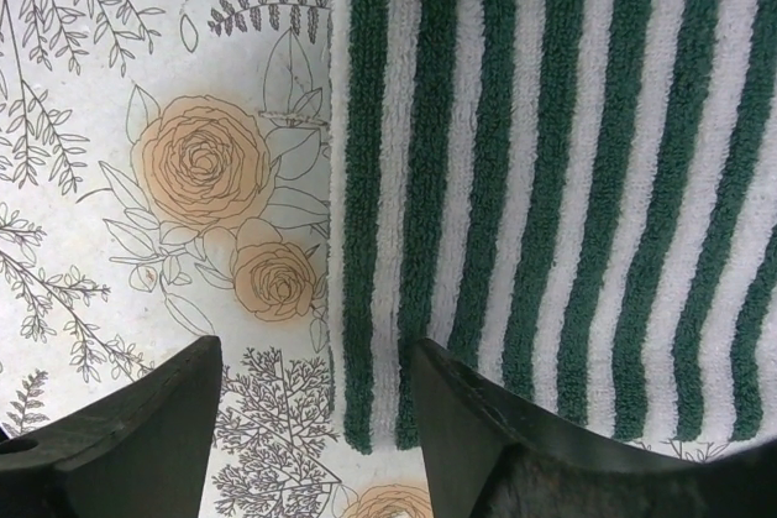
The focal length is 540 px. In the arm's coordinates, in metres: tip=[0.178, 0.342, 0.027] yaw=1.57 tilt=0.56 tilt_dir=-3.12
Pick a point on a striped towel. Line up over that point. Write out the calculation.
Striped towel: pixel (583, 181)
Where the gripper would land: (316, 312)
Error right in the picture ≈ 0.071 m
Error up in the picture ≈ 0.044 m
Picture right, in the arm's axes = (cos(yaw), sin(yaw)) = (cos(1.57), sin(1.57)) = (0.001, 1.000)
Picture up, in the arm's axes = (-sin(yaw), cos(yaw)) = (-1.000, 0.001)
Move = error right × picture right + error up × picture up = 0.071 × (0.001, 1.000) + 0.044 × (-1.000, 0.001) = (-0.044, 0.071) m
New position = tip + move = (0.178, 0.342) + (-0.044, 0.071) = (0.134, 0.413) m
Distance to move = √((-0.044)² + 0.071²) = 0.084 m
Already lined up (within 0.02 m)? 0.084 ≥ 0.02, so no
